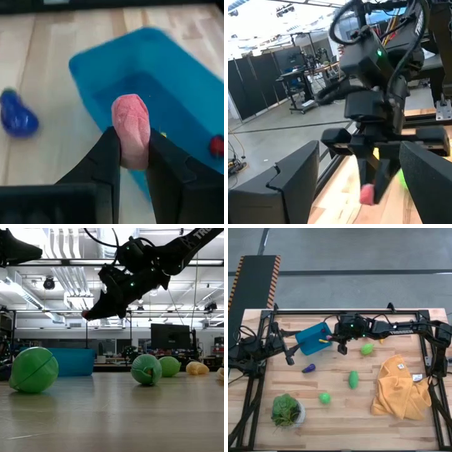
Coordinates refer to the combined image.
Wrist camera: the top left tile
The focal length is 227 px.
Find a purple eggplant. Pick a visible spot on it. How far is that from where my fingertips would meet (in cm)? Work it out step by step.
Where the fingertips would meet: pixel (136, 136), depth ~ 10.9 cm
Purple eggplant: pixel (18, 115), depth ~ 25.1 cm
Forward = object depth - fingertip depth = 25.1 - 10.9 = 14.2 cm
Right of the fingertips ~ -11.8 cm
Down from the fingertips ~ 0.1 cm
Distance = sqrt(forward**2 + right**2 + down**2) = sqrt(14.2**2 + (-11.8)**2 + 0.1**2) = 18.5 cm
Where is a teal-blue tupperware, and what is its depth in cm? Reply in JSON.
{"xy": [185, 106], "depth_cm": 29.1}
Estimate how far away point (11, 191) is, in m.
0.035
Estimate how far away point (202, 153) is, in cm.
25.5
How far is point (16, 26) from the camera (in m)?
0.397
